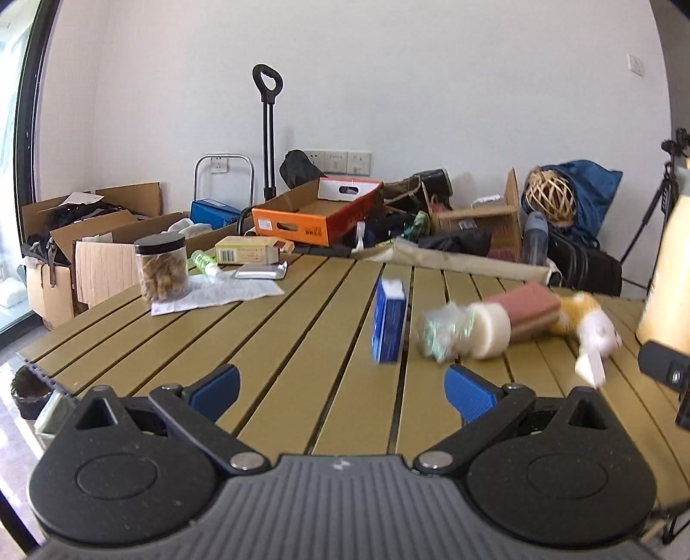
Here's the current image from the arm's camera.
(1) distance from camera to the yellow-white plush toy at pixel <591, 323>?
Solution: 33.2cm
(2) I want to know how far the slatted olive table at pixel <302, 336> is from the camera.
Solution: 38.6cm
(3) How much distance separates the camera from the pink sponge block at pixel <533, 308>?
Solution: 35.6cm
